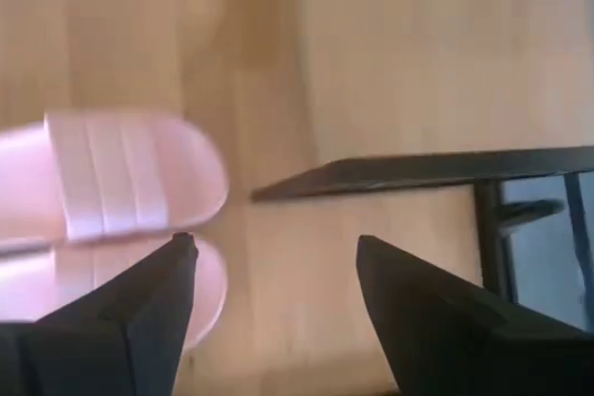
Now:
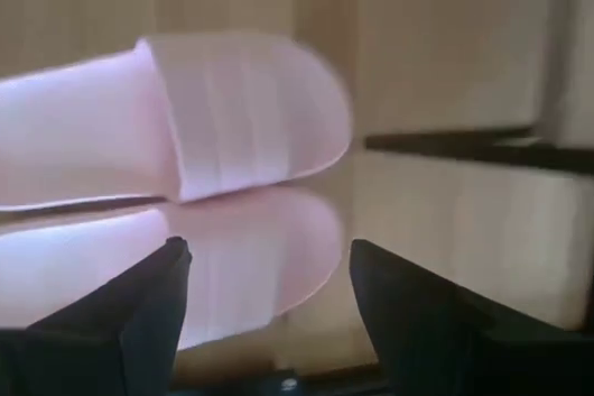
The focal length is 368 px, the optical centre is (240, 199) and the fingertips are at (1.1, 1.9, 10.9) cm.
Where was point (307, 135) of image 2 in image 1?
[190, 189]
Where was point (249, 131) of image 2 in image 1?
[130, 184]
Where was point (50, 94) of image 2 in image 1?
out of view
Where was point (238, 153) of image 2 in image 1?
[119, 202]
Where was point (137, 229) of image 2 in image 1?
[33, 272]
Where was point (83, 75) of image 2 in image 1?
out of view
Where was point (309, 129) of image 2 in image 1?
[192, 184]
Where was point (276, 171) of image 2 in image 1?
[157, 217]
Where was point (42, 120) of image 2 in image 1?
out of view
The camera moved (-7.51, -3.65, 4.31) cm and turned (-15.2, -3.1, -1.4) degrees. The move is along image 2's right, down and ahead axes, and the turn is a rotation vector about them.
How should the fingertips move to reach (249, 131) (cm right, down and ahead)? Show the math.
In image 1: (130, 184)
Lens distortion: small
Corrected for the turn = (130, 184) rotated by (15.2, 3.1, 1.4) degrees = (148, 81)
Shift in x = 148 - 249 = -101 px
Pixels from centre = 148 - 240 = -92 px
Depth = (focal length * move right - pixels from centre * move ahead) / shift = (368 * (-7.51) - (-92) * 4.31) / (-101) = (-2763.68 - (-396.52)) / (-101) = -2367.16 / (-101) = 23.4 cm
Right of the camera = (x - centre x) * depth / focal length = (249 - 240) * 23.4 / 368 = 0.6 cm
Down from the camera = (y - centre y) * depth / focal length = (131 - 199) * 23.4 / 368 = -4.3 cm
Offset = (right, down, depth) - fingertips = (0.6, -4.3, 23.4) - (1.1, 1.9, 10.9) = (-0.5, -6.2, 12.5) cm
If I closed now, would that point be between the fingertips? no
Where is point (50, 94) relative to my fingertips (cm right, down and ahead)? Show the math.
In image 1: out of view, so can't triangulate
Depth by eye ~ 23.7 cm
Right of the camera ~ -12.4 cm
Down from the camera ~ -6.8 cm
Offset = (right, down, depth) - fingertips = (-12.4, -6.8, 23.7) - (1.1, 1.9, 10.9) = (-13.5, -8.7, 12.8) cm
If I closed now, would that point be between the fingertips? no
